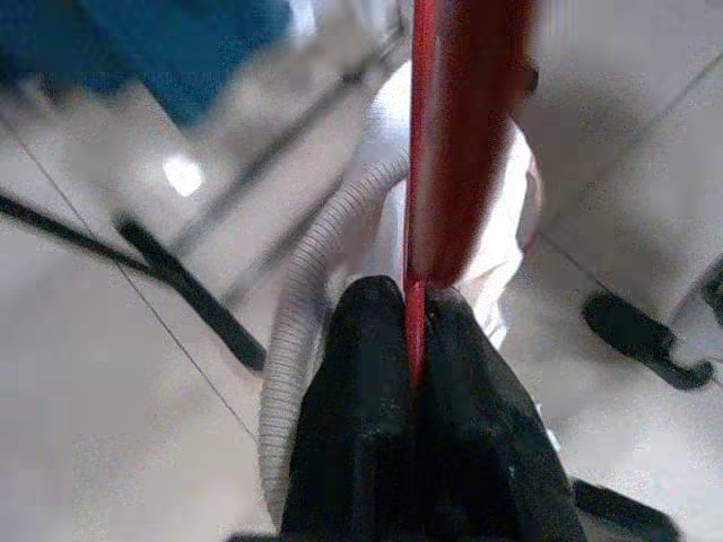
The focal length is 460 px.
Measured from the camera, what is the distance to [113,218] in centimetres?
82.5

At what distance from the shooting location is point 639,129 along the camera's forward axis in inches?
28.99

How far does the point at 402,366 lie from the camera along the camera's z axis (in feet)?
0.211

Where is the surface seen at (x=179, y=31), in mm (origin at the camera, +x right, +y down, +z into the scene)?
(-128, -170, 312)

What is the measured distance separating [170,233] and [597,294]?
2.335 feet

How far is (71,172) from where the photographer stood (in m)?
0.856

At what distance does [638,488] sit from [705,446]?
0.107m

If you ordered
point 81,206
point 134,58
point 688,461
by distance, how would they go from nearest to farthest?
1. point 134,58
2. point 688,461
3. point 81,206

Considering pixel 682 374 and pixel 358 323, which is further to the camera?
pixel 682 374

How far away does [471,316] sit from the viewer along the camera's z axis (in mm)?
73

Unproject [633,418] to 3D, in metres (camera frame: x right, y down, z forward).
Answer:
(0.379, 0.202, 0.628)

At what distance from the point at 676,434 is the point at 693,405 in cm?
4.7

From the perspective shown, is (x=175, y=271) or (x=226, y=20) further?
(x=175, y=271)

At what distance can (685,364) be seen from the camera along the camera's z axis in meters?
0.617

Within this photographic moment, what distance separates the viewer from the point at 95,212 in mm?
830

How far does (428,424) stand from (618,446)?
2.275 ft

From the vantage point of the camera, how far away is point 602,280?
0.679 m
